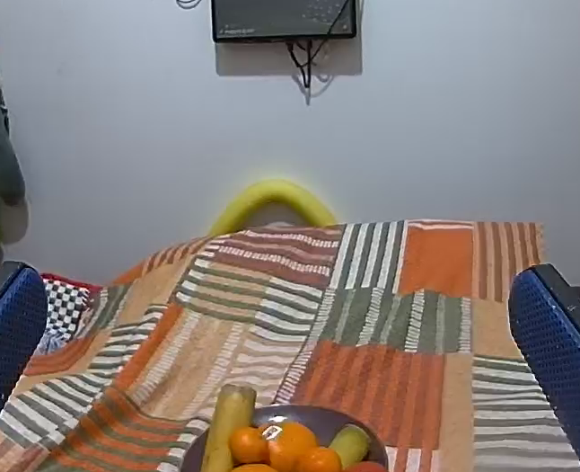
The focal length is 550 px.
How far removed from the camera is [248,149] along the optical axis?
1.575m

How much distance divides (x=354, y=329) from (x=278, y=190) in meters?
0.894

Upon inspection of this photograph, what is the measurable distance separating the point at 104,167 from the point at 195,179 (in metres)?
0.299

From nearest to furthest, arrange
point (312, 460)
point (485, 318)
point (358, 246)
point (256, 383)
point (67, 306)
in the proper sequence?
1. point (312, 460)
2. point (256, 383)
3. point (485, 318)
4. point (358, 246)
5. point (67, 306)

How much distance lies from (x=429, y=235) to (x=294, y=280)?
250 millimetres

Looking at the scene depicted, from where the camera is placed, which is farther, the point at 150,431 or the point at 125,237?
the point at 125,237

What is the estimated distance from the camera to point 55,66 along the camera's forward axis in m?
1.563

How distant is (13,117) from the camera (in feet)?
5.380

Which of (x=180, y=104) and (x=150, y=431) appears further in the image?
(x=180, y=104)

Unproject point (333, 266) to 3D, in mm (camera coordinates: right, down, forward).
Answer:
(66, 47, 845)

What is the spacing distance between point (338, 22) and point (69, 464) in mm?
1200

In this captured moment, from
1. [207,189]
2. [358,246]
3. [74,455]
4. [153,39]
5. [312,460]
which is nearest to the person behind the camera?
[312,460]

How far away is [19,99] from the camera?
5.301 ft

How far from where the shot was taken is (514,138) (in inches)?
57.74

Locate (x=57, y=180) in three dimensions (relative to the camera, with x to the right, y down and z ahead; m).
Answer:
(-0.757, -0.159, 1.695)

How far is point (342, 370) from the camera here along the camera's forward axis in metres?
0.658

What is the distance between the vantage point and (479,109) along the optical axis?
1451 mm

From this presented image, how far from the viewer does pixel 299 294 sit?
0.792 meters

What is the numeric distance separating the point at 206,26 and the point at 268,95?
0.869ft

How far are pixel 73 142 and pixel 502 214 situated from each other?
132.7 cm

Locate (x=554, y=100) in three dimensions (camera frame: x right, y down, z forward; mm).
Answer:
(753, -353, 1414)

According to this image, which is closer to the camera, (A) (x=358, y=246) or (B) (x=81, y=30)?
(A) (x=358, y=246)

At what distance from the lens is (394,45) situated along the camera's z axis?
1420 millimetres
